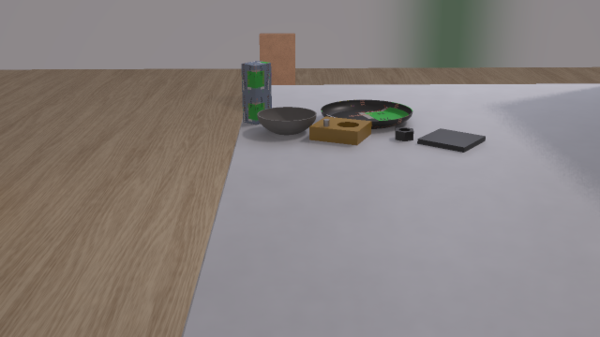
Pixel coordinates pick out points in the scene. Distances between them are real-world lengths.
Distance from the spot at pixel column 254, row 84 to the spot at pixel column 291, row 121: 10.6 centimeters
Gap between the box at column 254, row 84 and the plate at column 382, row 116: 7.8 centimeters
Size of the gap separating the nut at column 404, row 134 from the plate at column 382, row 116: 3.0 centimeters
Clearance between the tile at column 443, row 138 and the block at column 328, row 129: 7.5 centimeters
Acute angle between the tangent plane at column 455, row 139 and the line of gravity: 90 degrees
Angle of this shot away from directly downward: 72 degrees
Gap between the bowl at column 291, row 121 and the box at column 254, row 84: 1.7 centimeters
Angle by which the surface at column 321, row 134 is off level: 90 degrees
